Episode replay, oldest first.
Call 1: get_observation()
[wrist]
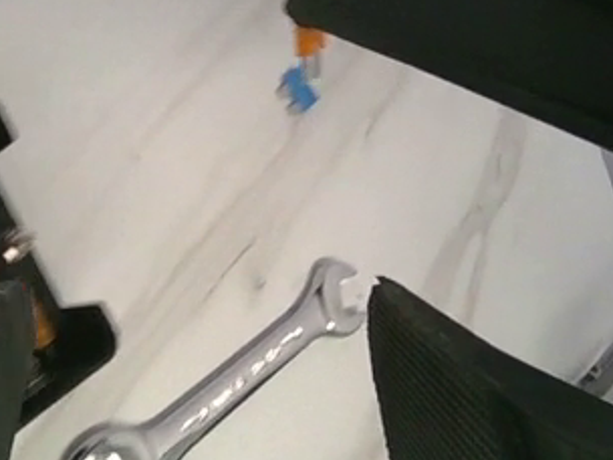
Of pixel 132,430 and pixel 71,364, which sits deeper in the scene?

pixel 132,430

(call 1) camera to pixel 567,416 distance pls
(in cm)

8.9 cm

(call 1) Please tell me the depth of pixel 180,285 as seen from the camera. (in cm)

29.5 cm

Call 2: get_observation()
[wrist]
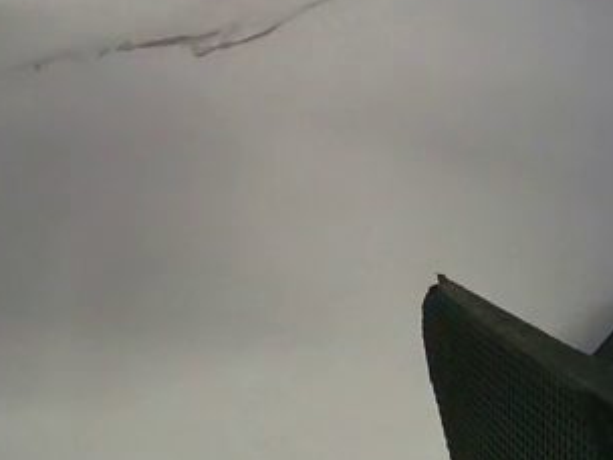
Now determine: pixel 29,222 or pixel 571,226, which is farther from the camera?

pixel 571,226

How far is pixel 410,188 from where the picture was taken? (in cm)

26.0 cm

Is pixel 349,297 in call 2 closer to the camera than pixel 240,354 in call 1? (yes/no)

yes

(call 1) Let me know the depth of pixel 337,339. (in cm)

35.7 cm

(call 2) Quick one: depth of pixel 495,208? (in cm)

27.3 cm

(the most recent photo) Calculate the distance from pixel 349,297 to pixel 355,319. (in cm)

0.7 cm

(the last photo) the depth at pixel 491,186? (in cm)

27.4 cm

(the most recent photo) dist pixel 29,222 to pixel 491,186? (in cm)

15.2 cm

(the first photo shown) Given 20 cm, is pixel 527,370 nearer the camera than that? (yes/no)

yes

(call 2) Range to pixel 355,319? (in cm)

24.5 cm

